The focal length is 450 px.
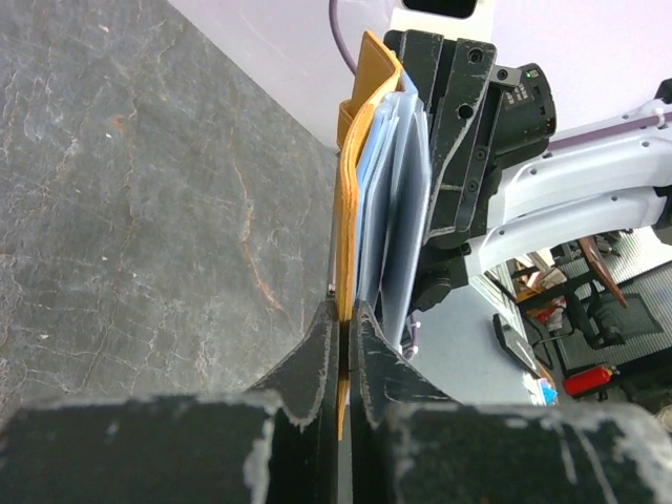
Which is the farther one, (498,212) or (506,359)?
(506,359)

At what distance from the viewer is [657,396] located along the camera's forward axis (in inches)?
140.75

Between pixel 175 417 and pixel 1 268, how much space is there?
1.014ft

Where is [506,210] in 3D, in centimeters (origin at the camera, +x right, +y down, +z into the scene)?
(14.9, -3.6, 39.0)

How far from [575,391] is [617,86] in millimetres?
3820

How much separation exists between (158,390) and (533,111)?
32.4cm

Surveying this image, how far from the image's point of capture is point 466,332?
0.76 meters

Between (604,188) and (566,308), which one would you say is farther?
(566,308)

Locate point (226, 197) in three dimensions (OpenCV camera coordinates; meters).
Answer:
(-0.111, -0.055, 0.466)

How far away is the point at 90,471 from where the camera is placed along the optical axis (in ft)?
0.10

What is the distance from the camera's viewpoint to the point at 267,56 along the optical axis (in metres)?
0.65

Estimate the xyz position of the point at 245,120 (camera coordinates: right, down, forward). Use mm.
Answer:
(-113, -164, 569)

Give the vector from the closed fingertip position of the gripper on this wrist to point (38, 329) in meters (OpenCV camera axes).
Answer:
(-0.182, 0.027, 0.127)

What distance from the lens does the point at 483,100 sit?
242mm

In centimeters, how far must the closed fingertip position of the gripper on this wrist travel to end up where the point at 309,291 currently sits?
34.5

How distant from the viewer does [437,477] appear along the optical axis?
0.03 meters

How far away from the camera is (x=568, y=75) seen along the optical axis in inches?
26.21

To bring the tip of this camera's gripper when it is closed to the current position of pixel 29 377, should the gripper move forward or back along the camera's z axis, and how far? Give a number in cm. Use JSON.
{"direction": "forward", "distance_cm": 11.2}

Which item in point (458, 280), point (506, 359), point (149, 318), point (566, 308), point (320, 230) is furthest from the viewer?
point (566, 308)

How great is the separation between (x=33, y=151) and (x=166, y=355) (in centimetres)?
17.6

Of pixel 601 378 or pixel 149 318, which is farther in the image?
pixel 601 378

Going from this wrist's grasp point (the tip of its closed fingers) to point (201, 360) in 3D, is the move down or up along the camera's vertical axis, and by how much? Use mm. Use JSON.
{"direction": "down", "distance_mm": 64}

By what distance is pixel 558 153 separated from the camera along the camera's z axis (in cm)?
37.2

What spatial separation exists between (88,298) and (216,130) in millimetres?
265

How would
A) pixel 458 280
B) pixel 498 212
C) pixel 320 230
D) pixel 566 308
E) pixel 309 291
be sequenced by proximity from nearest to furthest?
pixel 498 212 → pixel 458 280 → pixel 309 291 → pixel 320 230 → pixel 566 308

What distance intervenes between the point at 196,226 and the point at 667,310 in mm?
4371

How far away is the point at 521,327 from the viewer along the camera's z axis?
99.1cm
